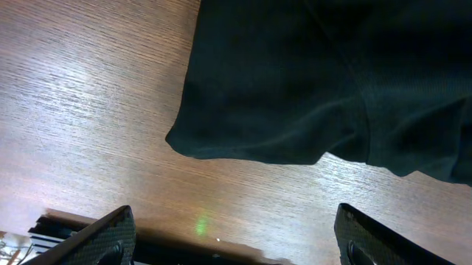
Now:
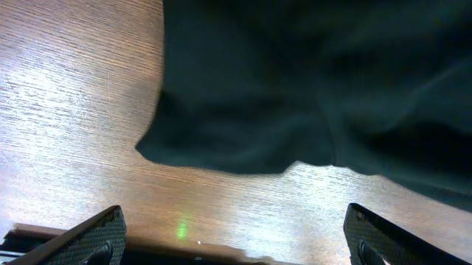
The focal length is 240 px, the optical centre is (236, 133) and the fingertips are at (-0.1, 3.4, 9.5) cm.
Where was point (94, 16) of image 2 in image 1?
[134, 12]
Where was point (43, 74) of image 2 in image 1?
[83, 67]
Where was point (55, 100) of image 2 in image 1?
[92, 93]
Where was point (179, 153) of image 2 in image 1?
[206, 143]
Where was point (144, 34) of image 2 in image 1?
[181, 31]
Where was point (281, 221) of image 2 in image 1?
[302, 224]
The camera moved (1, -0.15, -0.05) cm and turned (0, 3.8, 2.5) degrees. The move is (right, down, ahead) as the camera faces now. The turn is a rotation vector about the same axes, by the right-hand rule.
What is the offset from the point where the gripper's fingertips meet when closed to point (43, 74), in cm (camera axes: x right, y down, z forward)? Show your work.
In image 1: (83, 67)
Lens distortion: small
Corrected for the turn = (83, 67) rotated by (0, -3.8, -2.5) degrees = (57, 71)
Parallax in x = 57 − 43 = 14 px
Pixels from centre = 57 − 236 = -179 px
Depth = (focal length × move right − pixels from centre × move ahead) ÷ parallax = (240 × 1 − (-179) × (-0.05)) ÷ 14 = (240 − 8.95) ÷ 14 = 231.05 ÷ 14 = 16.5 cm
Right of the camera ≈ -13.5 cm
Down from the camera ≈ -4.1 cm
Offset = (right, down, depth) − fingertips = (-13.5, -4.1, 16.5) − (-0.1, 3.4, 9.5) = (-13.4, -7.5, 7.0) cm
If I closed now, would that point be between the fingertips? no
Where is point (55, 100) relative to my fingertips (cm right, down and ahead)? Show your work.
In image 1: (92, 93)
Lens distortion: small
Corrected for the turn = (92, 93) rotated by (0, -3.8, -2.5) degrees = (68, 98)
Parallax in x = 68 − 55 = 13 px
Pixels from centre = 68 − 236 = -168 px
Depth = (focal length × move right − pixels from centre × move ahead) ÷ parallax = (240 × 1 − (-168) × (-0.05)) ÷ 13 = (240 − 8.4) ÷ 13 = 231.6 ÷ 13 = 17.8 cm
Right of the camera ≈ -13.6 cm
Down from the camera ≈ -2.5 cm
Offset = (right, down, depth) − fingertips = (-13.6, -2.5, 17.8) − (-0.1, 3.4, 9.5) = (-13.5, -5.9, 8.3) cm
If I closed now, would that point be between the fingertips? no
